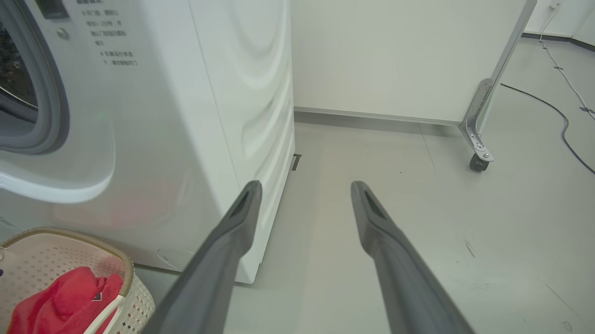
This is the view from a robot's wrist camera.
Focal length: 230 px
Based on this photo, what's the distance between the surface at (220, 108) and the surface at (160, 24)? A rough figure will do. Don't use digits.
ten centimetres
How far into the scene is the surface at (160, 24), counting from the camera? A rough figure will do. Don't use digits.
fifteen centimetres
What's the 3D distance the surface at (188, 244) to the surface at (415, 146)? A rough figure will do. Don't use digits.
seventy-seven centimetres
what depth is the surface at (415, 146) at
A rough figure will do. Don't use digits.
eighty centimetres
